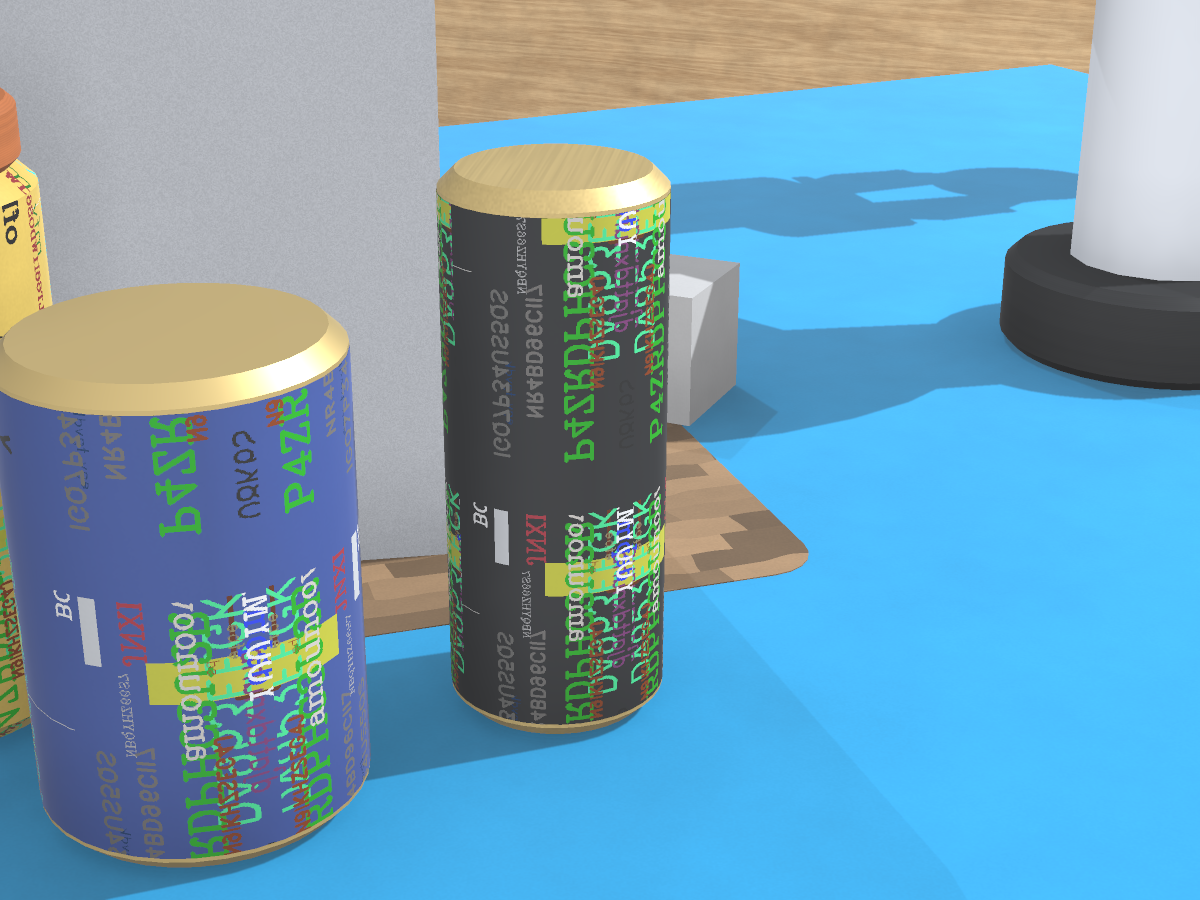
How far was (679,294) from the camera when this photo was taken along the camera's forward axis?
24.39 inches

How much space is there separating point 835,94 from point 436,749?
2.636 feet

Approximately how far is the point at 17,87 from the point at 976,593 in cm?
28.9

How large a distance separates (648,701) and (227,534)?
0.14 m

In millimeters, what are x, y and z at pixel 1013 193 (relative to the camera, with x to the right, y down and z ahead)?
(209, -129, 932)

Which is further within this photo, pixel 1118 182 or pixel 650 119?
pixel 650 119

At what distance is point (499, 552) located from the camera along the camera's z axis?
1.399 ft

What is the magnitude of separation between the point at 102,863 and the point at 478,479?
0.383 ft

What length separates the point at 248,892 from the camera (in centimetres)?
38.7

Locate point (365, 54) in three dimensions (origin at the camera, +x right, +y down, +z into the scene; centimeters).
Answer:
(-6.1, -10.3, 48.1)

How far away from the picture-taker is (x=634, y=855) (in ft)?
1.31

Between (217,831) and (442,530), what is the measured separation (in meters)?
0.16

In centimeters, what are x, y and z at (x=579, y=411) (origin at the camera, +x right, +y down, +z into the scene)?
(-0.5, -0.9, 41.1)

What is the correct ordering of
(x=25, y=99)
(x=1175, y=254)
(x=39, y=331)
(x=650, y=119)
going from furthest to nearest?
(x=650, y=119) > (x=1175, y=254) > (x=25, y=99) > (x=39, y=331)

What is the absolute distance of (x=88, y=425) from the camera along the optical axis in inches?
13.89

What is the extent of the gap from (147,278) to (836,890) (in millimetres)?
243

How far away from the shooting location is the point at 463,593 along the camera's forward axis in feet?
1.44

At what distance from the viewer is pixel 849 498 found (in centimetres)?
57.7

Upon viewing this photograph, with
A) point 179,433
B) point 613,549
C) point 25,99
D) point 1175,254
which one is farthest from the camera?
point 1175,254

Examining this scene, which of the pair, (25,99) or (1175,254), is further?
(1175,254)

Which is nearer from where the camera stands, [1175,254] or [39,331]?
[39,331]

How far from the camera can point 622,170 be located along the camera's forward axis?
16.22 inches

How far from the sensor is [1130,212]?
671 millimetres
